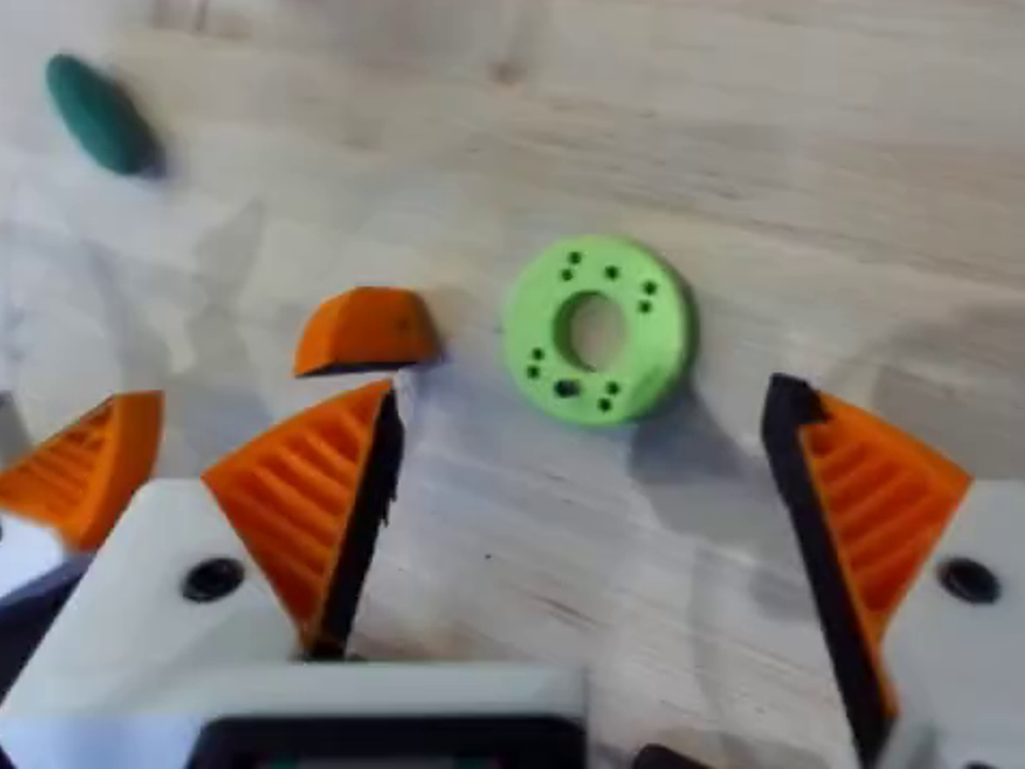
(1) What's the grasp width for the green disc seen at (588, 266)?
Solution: About 8.8 centimetres across.
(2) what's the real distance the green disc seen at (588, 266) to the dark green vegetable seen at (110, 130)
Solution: Looks like 29.8 centimetres.
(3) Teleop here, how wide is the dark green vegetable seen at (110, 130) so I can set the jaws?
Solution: Roughly 3.9 centimetres.
